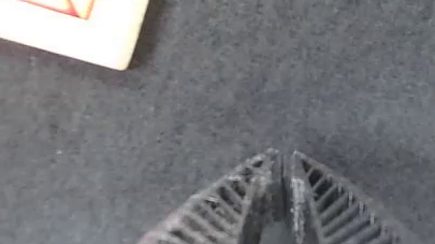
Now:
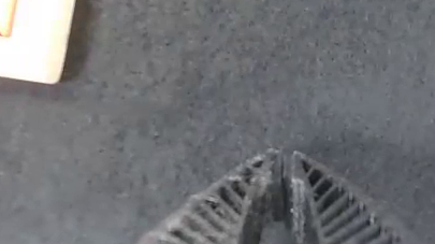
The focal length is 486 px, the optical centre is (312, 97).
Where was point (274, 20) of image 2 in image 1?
[342, 33]
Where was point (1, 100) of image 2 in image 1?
[68, 80]
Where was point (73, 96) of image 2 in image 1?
[139, 84]
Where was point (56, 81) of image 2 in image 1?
[124, 68]
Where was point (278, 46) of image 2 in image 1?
[344, 58]
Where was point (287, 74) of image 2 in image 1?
[349, 87]
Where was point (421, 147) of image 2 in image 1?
out of view
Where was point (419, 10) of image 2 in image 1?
out of view
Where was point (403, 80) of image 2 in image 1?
out of view
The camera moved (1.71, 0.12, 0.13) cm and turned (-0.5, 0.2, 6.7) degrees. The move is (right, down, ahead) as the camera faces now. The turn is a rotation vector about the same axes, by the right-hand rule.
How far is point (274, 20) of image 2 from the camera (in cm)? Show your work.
Match in image 1: (342, 33)
Lens distortion: small
With the camera's turn undone = (342, 33) rotated by (0.5, -0.2, -6.7) degrees = (332, 26)
Parallax in x = 332 - 274 = 58 px
Pixels from centre = 332 - 312 = 20 px
Depth = (focal length * move right - pixels from centre * move ahead) / parallax = (486 * 1.71 - 20 * 0.13) / 58 = (831.06 - 2.6) / 58 = 828.46 / 58 = 14.3 cm
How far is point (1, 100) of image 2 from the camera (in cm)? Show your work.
Match in image 1: (68, 80)
Lens distortion: small
With the camera's turn undone = (68, 80) rotated by (0.5, -0.2, -6.7) degrees = (65, 104)
Parallax in x = 65 - 1 = 64 px
Pixels from centre = 65 - 312 = -247 px
Depth = (focal length * move right - pixels from centre * move ahead) / parallax = (486 * 1.71 - (-247) * 0.13) / 64 = (831.06 - (-32.11)) / 64 = 863.17 / 64 = 13.5 cm
